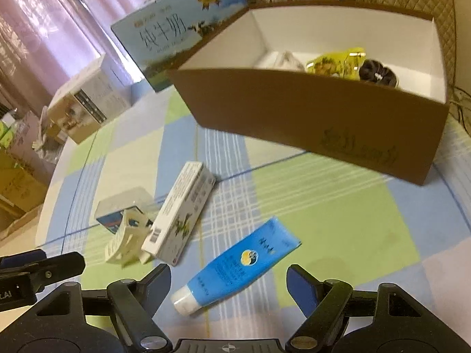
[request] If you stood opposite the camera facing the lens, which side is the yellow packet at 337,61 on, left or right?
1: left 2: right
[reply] 1: left
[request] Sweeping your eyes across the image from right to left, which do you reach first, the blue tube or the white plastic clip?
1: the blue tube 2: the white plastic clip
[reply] 1: the blue tube
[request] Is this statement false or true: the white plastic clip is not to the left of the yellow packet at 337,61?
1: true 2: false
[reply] 2: false
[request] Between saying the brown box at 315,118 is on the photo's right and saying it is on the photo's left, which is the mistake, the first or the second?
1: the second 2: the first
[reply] 1: the second
